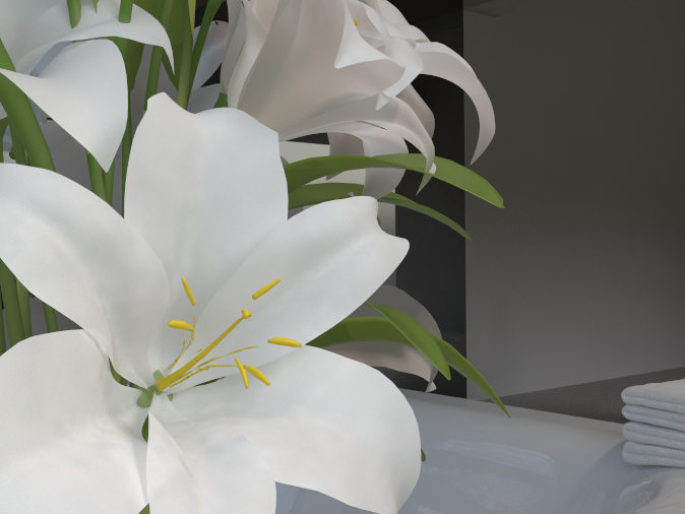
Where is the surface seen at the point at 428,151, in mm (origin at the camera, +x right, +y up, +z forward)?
(41, 50, 429)

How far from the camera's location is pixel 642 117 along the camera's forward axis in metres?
6.38

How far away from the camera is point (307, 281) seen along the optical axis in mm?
383

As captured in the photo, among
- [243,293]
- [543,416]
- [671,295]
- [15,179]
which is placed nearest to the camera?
[15,179]

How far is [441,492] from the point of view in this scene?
2.08 meters

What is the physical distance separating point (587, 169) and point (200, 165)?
589cm

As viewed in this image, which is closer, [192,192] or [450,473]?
[192,192]

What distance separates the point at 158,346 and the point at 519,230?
209 inches

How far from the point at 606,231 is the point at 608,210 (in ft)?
0.47

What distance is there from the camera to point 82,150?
0.59m

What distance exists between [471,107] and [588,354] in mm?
1915

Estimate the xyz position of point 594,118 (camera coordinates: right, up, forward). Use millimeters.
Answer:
(1705, 941, 6033)

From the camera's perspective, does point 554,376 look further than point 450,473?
Yes

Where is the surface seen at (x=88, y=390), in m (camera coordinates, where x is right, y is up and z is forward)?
(-0.09, -0.05, 0.34)

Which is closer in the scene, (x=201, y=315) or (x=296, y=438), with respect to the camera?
(x=296, y=438)

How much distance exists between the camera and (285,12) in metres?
0.42

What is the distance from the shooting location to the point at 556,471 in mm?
1841

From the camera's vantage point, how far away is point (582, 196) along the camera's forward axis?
5957 millimetres

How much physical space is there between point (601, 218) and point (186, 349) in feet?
19.6

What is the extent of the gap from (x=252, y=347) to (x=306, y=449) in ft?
0.15

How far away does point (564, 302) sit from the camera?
230 inches

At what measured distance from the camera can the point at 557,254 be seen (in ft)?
19.0

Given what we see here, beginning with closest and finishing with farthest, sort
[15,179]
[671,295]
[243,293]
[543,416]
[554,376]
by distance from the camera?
[15,179] → [243,293] → [543,416] → [554,376] → [671,295]
